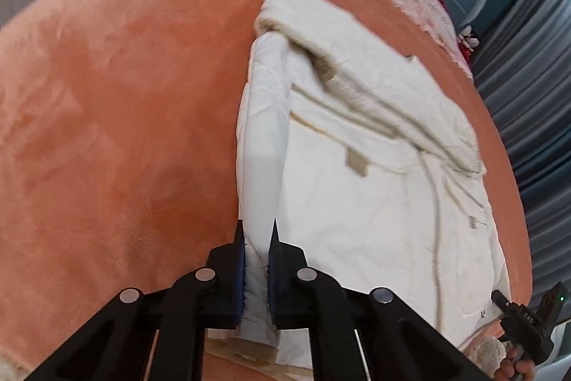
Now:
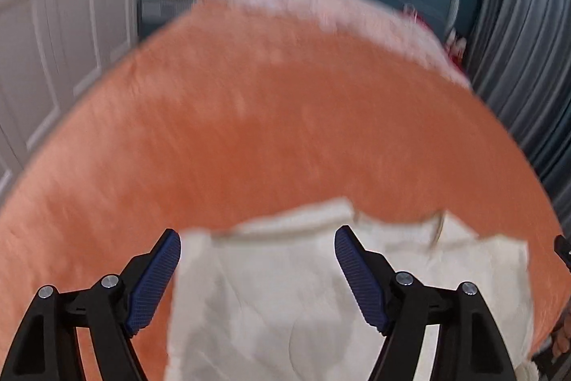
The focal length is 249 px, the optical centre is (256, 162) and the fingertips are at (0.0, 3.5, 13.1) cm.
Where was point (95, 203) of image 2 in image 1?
[98, 28]
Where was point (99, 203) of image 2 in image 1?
[103, 29]
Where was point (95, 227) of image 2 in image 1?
[92, 48]
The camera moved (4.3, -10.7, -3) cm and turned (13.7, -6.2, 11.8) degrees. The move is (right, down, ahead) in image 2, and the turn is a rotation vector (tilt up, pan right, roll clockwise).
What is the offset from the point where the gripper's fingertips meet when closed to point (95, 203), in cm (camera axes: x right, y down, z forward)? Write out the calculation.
In image 1: (98, 28)
Lens distortion: too large to triangulate
Depth ≈ 26.3 cm
Right of the camera ≈ -20.3 cm
Down from the camera ≈ 5.2 cm
Offset = (right, down, depth) − fingertips = (-20.3, 5.2, 26.3) − (0.0, 3.5, 13.1) = (-20.3, 1.7, 13.2) cm
Between the fingers? no
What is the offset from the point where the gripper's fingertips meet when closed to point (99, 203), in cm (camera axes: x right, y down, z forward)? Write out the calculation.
In image 1: (103, 29)
Lens distortion: too large to triangulate
Depth ≈ 26.4 cm
Right of the camera ≈ -19.7 cm
Down from the camera ≈ 5.2 cm
Offset = (right, down, depth) − fingertips = (-19.7, 5.2, 26.4) − (0.0, 3.5, 13.1) = (-19.7, 1.7, 13.3) cm
Between the fingers? no
